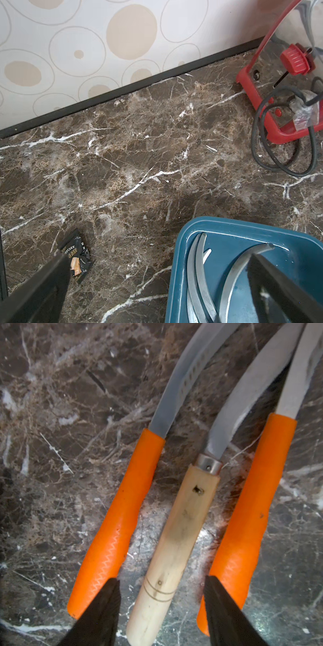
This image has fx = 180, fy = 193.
(1) How big is the sideways gap from the hand to the wooden-handled sickle at <183, 524>, and which way? Reply in plain English.
Solution: That's 0.5 inches right.
(2) Advance the TCP 0.4 inches along its approach direction: would it remain short of the wooden-handled sickle at <183, 524>?
Solution: Yes.
